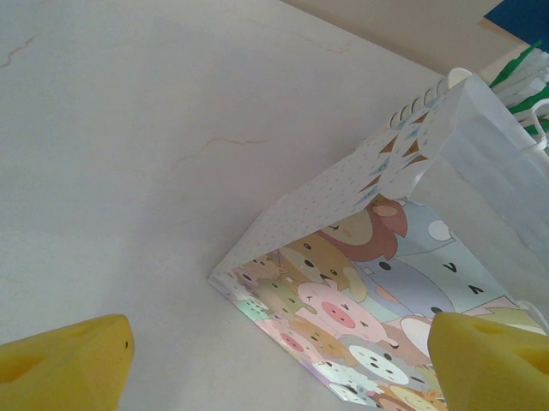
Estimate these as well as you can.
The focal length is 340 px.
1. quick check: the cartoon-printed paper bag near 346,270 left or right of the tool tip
right
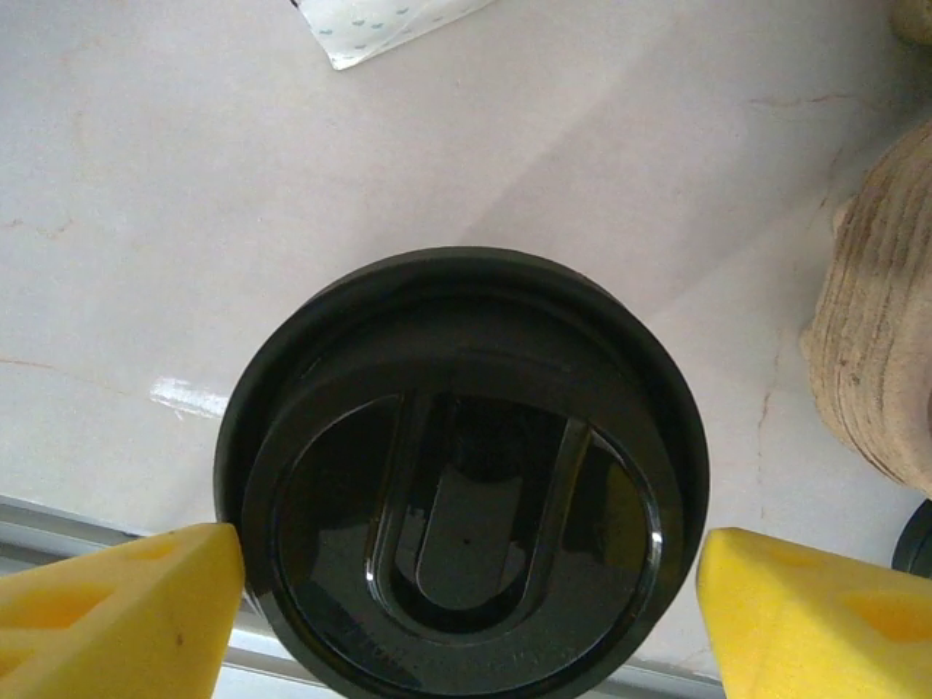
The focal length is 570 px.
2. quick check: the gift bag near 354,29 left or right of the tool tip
left
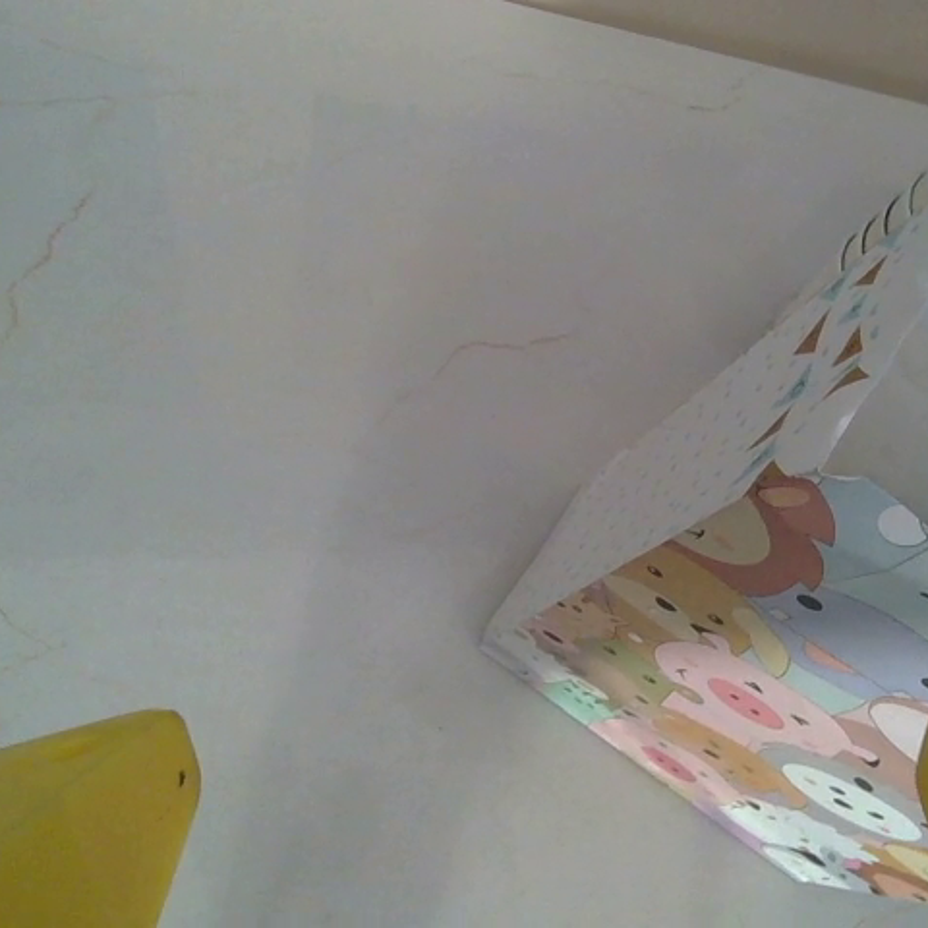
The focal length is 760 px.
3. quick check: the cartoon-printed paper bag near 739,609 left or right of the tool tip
right
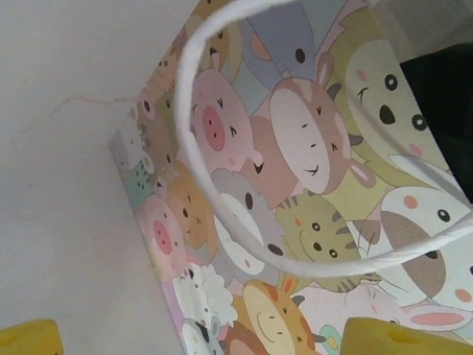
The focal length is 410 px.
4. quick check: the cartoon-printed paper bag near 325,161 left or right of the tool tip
right
